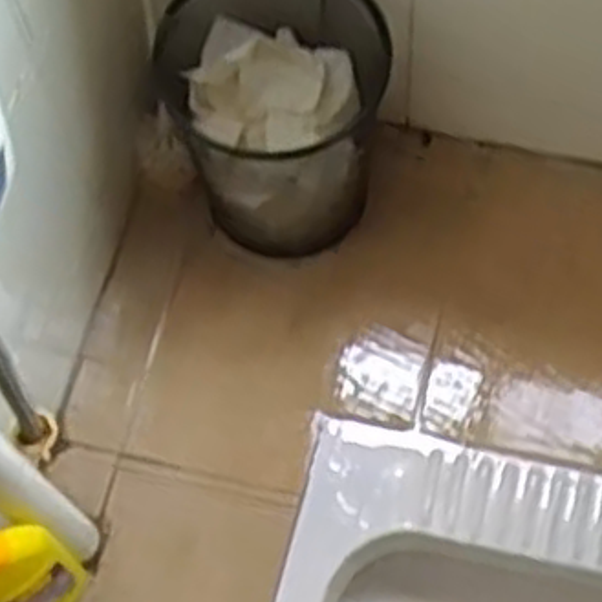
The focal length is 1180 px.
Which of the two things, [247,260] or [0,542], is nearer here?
[0,542]

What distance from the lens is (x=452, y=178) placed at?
1.30 metres

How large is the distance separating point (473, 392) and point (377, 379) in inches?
3.95

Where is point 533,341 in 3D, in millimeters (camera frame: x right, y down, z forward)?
(248, 43, 1251)

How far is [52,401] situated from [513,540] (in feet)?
1.59

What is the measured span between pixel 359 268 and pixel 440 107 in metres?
0.19

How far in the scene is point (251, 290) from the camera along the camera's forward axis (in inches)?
49.84

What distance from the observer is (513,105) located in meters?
1.27

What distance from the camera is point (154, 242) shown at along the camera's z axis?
1257 millimetres

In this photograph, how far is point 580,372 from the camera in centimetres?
123.2

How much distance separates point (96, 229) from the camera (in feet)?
4.01

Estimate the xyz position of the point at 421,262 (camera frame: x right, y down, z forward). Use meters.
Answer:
(0.131, -0.042, 1.281)

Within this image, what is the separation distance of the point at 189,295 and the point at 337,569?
333 millimetres

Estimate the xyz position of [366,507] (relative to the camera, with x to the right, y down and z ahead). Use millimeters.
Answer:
(65, 204, 1159)

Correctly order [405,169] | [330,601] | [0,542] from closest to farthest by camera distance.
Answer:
[0,542]
[330,601]
[405,169]

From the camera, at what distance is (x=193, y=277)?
4.147ft

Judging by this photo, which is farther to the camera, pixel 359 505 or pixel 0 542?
pixel 359 505

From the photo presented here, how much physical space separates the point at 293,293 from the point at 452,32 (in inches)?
12.53

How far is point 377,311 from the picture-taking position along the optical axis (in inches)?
49.90

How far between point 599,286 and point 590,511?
24.8cm

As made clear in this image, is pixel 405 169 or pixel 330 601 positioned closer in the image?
pixel 330 601

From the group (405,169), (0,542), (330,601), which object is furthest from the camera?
(405,169)

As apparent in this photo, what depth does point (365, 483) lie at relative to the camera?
3.834 feet
